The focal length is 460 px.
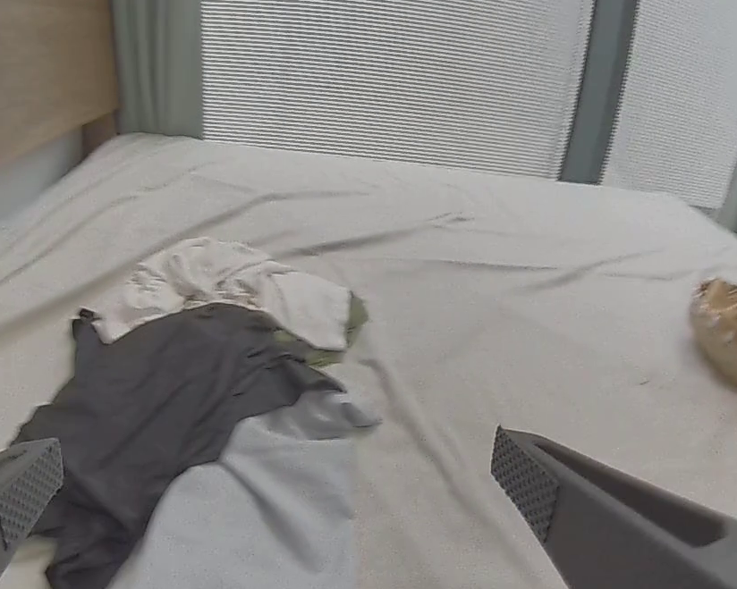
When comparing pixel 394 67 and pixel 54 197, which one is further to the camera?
pixel 394 67

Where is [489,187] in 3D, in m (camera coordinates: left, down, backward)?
(-0.357, -0.300, -1.324)

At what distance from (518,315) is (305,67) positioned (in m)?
1.064

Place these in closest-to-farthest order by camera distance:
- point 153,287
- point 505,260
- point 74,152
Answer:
point 153,287 → point 505,260 → point 74,152

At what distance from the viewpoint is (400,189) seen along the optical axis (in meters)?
1.159

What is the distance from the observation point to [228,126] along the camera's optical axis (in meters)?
1.393

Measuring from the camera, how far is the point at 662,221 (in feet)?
4.296

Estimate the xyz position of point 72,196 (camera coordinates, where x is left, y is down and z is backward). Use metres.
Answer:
(0.588, -0.185, -0.789)

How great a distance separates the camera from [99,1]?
95.3cm

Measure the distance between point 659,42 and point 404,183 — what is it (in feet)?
3.655

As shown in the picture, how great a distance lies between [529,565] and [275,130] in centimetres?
137.1

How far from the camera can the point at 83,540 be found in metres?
0.270

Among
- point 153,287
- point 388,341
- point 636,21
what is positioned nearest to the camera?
point 153,287

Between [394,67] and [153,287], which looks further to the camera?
[394,67]

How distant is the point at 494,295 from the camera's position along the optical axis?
761mm

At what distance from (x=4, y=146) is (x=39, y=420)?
0.641 m

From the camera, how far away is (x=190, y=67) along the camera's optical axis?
3.884 ft

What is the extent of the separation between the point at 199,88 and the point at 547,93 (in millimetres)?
1195

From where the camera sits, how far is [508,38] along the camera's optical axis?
1.407 metres

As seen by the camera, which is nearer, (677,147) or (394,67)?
(394,67)

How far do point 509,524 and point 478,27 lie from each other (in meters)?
1.455

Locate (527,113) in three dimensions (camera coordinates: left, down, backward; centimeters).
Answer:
(-58.0, -61.5, -155.0)

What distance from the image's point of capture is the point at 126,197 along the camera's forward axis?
83.2cm
